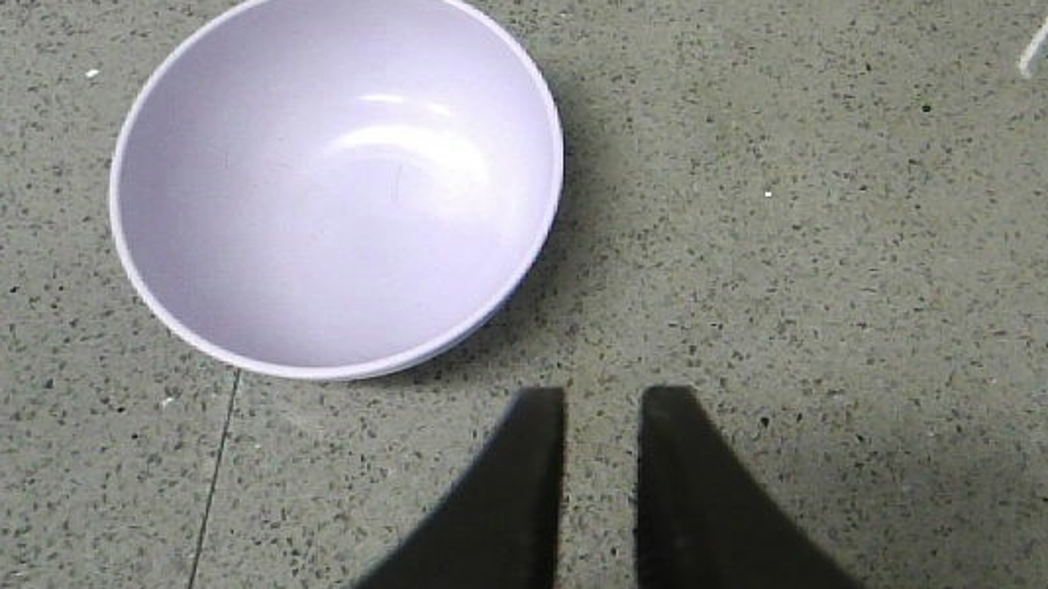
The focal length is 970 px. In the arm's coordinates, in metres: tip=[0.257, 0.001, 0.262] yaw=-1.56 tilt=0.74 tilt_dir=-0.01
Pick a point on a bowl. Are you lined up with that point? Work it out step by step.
Bowl: at (338, 173)
Spot straight below the gripper: (571, 538)
Error right in the image ≈ -0.084 m
Error up in the image ≈ 0.119 m
Image right, in the arm's axes = (cos(yaw), sin(yaw)) = (cos(-1.56), sin(-1.56)) = (0.011, -1.000)
Image up, in the arm's axes = (-sin(yaw), cos(yaw)) = (1.000, 0.011)
Move = error right × image right + error up × image up = -0.084 × (0.011, -1.000) + 0.119 × (1.000, 0.011) = (0.118, 0.085) m
New position = tip + move = (0.257, 0.001) + (0.118, 0.085) = (0.375, 0.086) m
Distance to move = √(0.118² + 0.085²) = 0.145 m
Lined up (within 0.02 m)? 0.145 ≥ 0.02, so no
